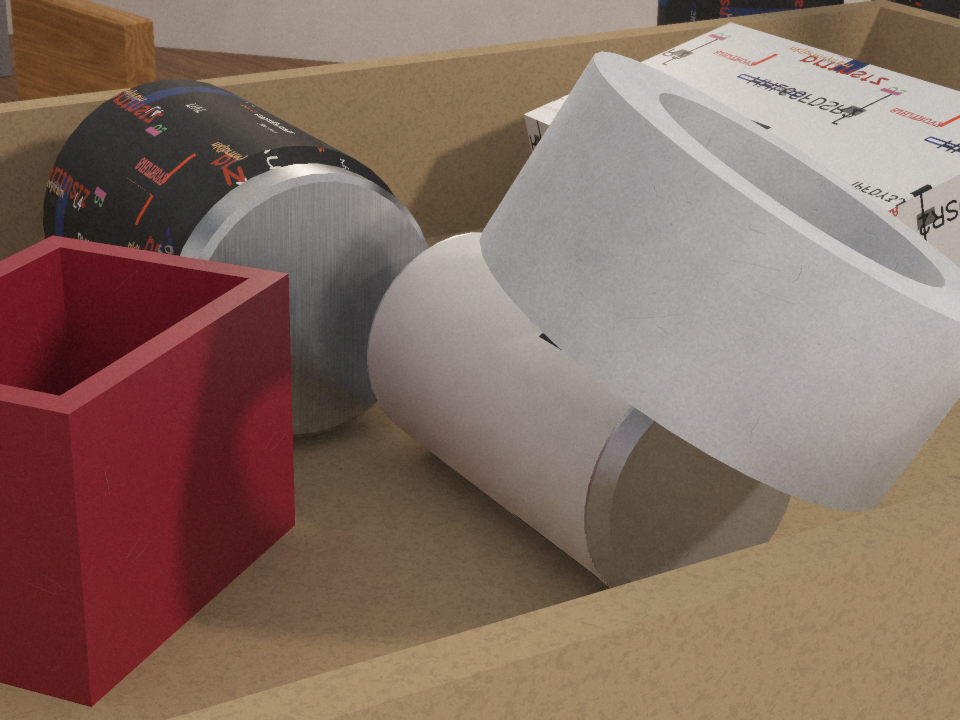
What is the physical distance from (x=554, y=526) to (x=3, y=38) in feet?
11.630

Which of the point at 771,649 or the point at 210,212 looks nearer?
the point at 771,649

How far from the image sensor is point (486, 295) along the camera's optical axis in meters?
0.497

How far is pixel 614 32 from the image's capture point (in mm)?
762

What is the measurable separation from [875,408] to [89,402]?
0.168 meters

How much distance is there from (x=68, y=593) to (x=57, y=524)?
0.056 ft

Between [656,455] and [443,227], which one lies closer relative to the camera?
[656,455]

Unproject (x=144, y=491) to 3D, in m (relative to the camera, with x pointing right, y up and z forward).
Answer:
(-0.078, -0.031, 0.426)

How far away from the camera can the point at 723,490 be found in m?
0.455

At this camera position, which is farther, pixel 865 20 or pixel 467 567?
pixel 865 20

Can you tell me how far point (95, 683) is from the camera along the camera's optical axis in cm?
41.9

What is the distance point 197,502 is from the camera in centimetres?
45.0

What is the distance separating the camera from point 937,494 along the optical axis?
0.366 m

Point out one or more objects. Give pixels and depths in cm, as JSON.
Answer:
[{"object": "bin", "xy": [132, 451], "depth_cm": 41.8}]

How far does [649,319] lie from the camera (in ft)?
1.202

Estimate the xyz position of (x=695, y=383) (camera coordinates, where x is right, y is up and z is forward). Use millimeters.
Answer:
(43, -5, 366)

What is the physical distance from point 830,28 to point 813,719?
0.514 meters

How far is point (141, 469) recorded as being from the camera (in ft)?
1.388
